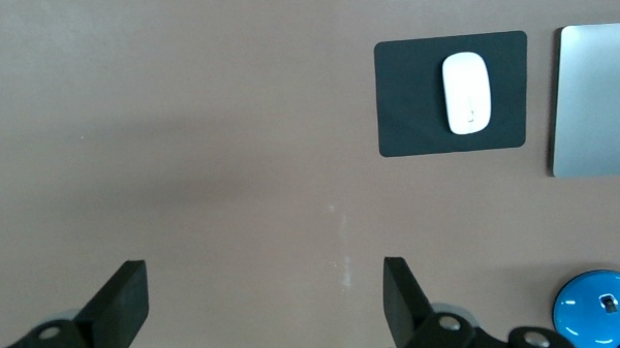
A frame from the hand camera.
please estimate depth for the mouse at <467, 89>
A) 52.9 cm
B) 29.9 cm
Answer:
A)
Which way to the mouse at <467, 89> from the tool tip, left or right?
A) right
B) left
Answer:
A)
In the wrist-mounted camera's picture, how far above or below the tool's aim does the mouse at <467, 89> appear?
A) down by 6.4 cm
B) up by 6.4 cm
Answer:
B)
